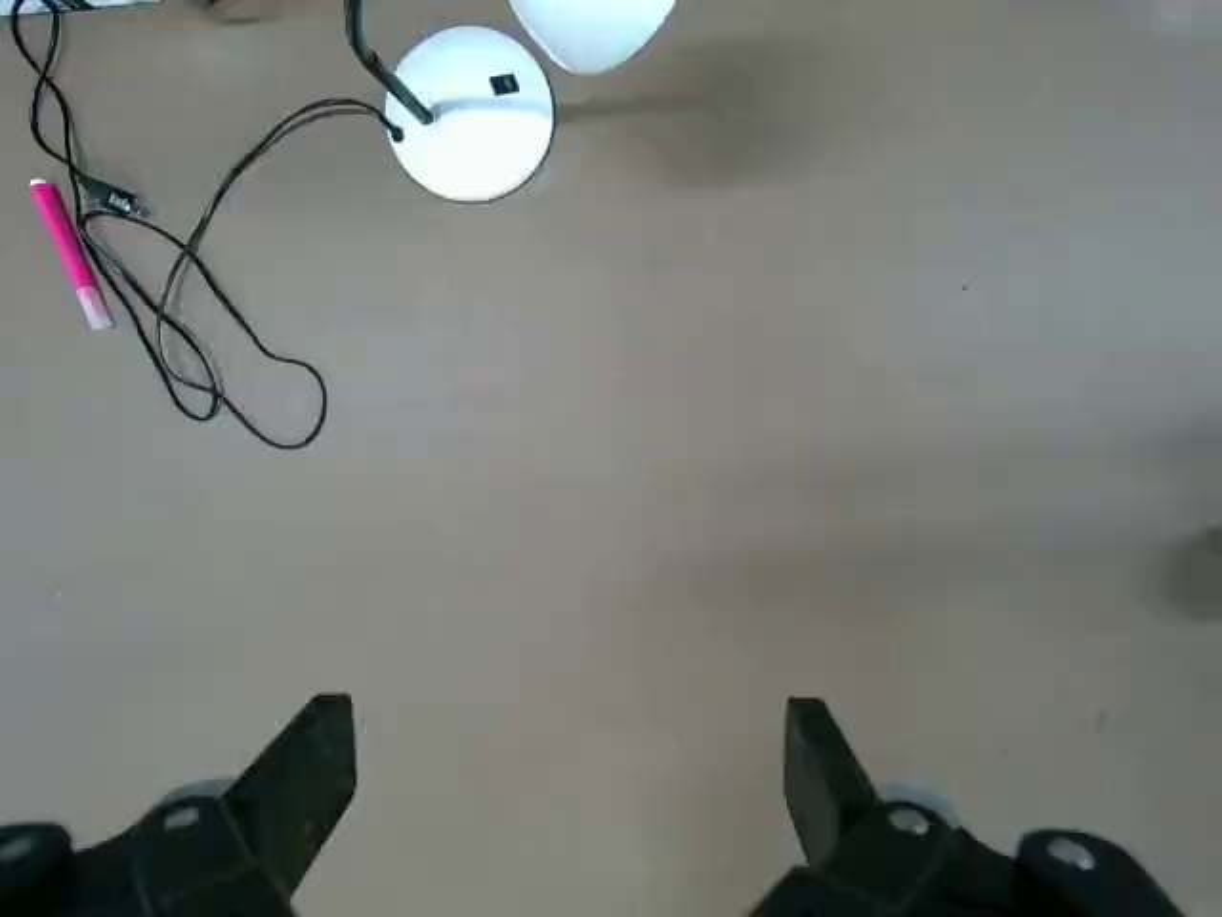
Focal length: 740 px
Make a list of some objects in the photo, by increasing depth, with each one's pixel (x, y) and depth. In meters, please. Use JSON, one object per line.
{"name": "white desk lamp", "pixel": [472, 109], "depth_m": 0.598}
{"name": "pink marker", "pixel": [44, 195], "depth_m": 0.619}

